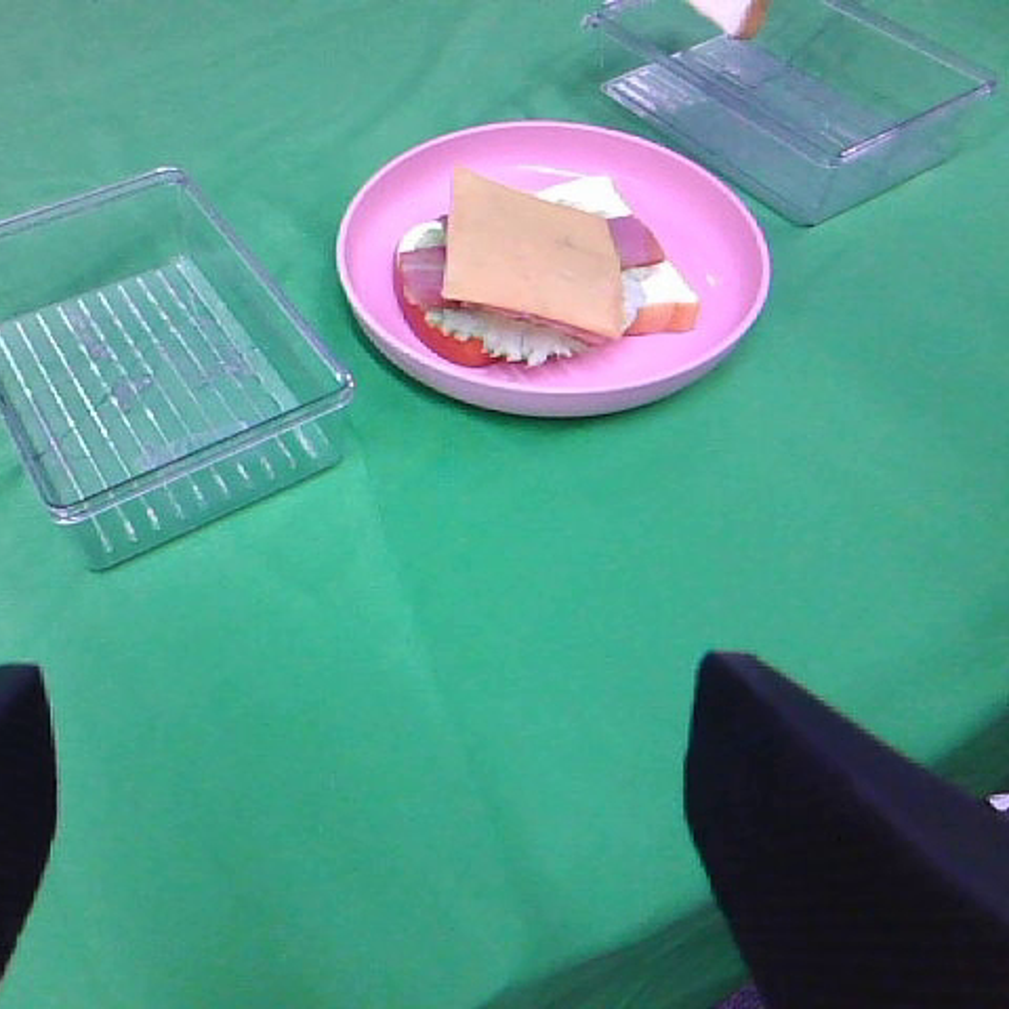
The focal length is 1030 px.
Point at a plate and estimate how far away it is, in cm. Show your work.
Location: (709, 232)
Opposite edges: (339, 268), (768, 268)
Span in the image = 768 − 339 = 429 px
Actual span ≈ 20.7 cm
Distance = focal length × actual span / span in the image = 1030 × 20.7 / 429 = 49.7 cm
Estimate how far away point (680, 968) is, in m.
0.36
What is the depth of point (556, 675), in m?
0.40
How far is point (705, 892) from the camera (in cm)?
34.4
